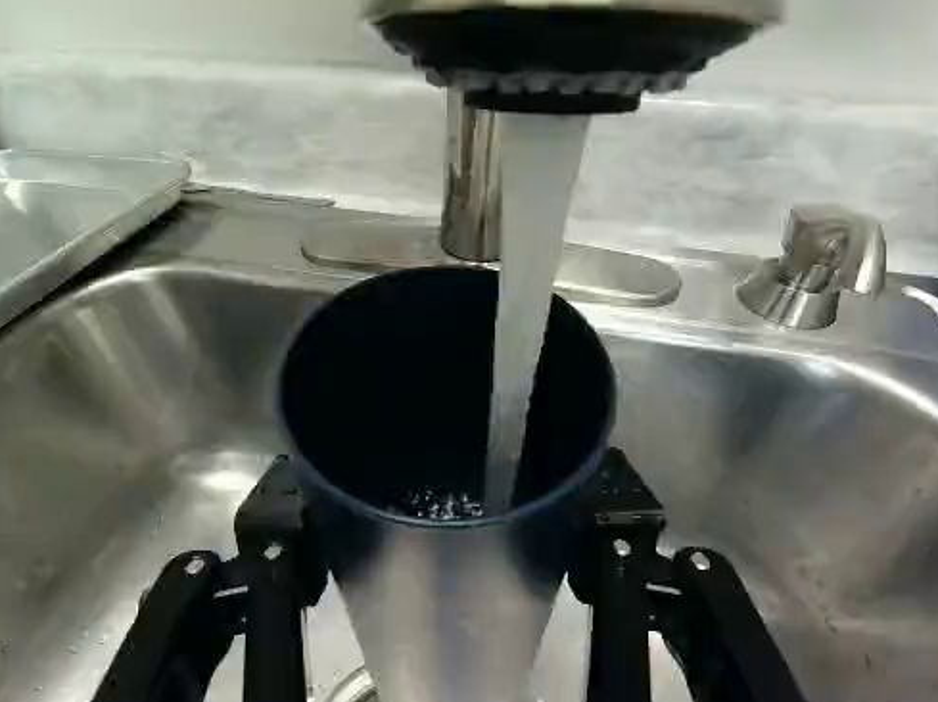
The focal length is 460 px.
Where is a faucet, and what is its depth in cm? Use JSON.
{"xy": [833, 256], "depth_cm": 23.6}
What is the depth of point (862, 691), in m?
0.27
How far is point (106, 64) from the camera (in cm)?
38.2
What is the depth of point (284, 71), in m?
0.36
